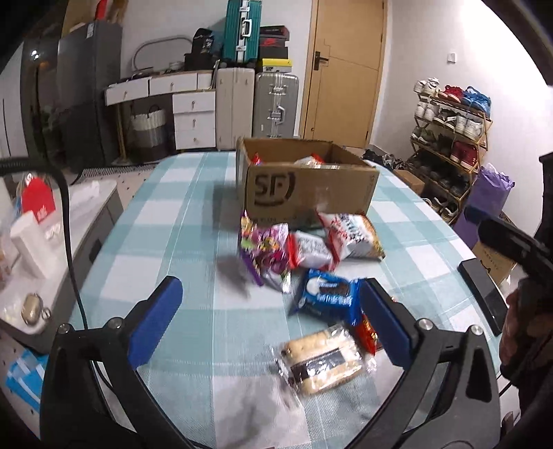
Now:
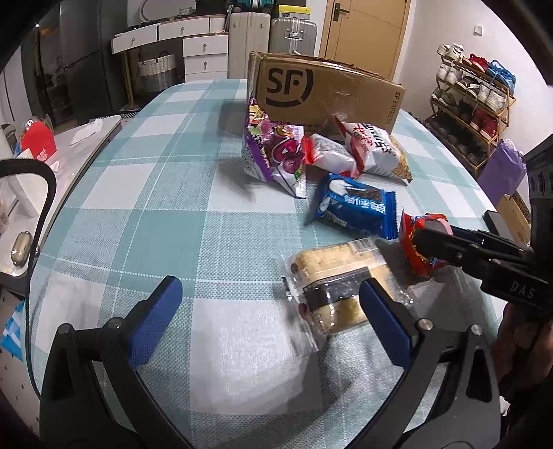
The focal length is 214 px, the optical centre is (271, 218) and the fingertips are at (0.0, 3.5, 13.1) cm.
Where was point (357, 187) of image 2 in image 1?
[330, 282]
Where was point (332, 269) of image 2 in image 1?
[311, 351]
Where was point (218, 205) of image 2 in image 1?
[222, 303]
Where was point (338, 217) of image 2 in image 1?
[315, 309]
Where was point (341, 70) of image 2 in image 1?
[320, 169]
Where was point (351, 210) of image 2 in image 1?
[323, 306]
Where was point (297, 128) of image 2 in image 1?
[282, 228]
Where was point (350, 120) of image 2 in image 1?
[329, 210]
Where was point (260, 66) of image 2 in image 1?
[247, 174]
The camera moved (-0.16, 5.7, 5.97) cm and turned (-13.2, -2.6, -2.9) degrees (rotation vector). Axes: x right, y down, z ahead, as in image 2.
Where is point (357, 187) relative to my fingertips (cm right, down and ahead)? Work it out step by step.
Same point in image 1: (330, 282)
Lens distortion: too large to triangulate
Depth by eye ≈ 19.8 cm
Right of the camera ≈ 8.5 cm
Down from the camera ≈ -3.0 cm
Offset = (right, down, depth) − fingertips = (8.5, -3.0, 19.8) − (0.0, 3.5, 13.1) = (8.5, -6.5, 6.7) cm
Would closing now pinch that exact spot? no
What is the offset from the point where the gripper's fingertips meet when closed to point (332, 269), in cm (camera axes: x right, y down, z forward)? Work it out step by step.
Same point in image 1: (311, 351)
Lens distortion: too large to triangulate
Depth by eye ≈ 14.5 cm
Right of the camera ≈ 4.3 cm
Down from the camera ≈ 3.6 cm
Offset = (right, down, depth) − fingertips = (4.3, 3.6, 14.5) − (0.0, 3.5, 13.1) = (4.3, 0.1, 1.4) cm
Would closing now pinch that exact spot? maybe
